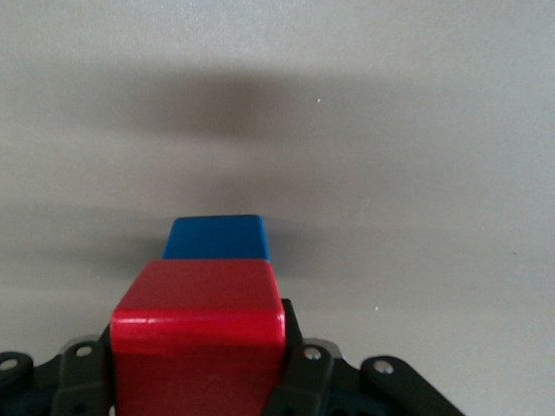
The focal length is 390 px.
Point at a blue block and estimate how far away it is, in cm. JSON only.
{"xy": [216, 239], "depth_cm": 19.3}
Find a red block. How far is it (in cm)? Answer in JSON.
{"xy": [199, 337], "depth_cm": 11.7}
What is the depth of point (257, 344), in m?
0.12
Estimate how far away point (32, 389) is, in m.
0.11
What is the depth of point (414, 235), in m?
0.22
